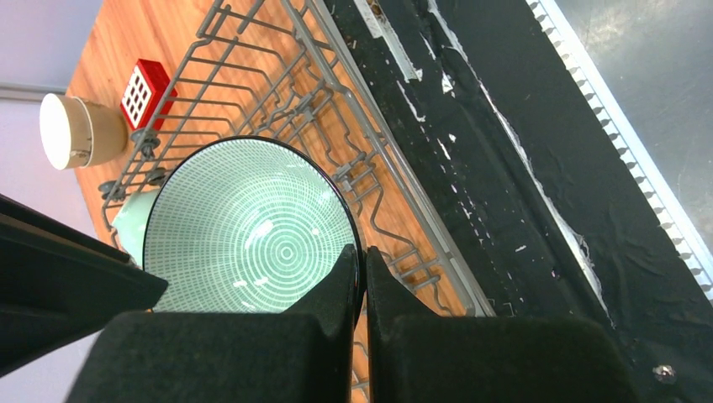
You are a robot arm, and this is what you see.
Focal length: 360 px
In the real scene, the spot at (392,60) and the spot at (322,103) are separated by eight centimetres, point to point.
The 3D distance between the spot at (150,92) and the spot at (557,180) comes to fifty-two centimetres.
The camera sees the spot at (351,73) at a depth of thirty-three centimetres.
The real-world distance between the spot at (124,213) and the spot at (351,73) is approximately thirty-three centimetres.
The estimated depth of the spot at (557,180) from the camera is twenty-six centimetres.
The distance between the lens and the spot at (124,213) is forty-four centimetres.
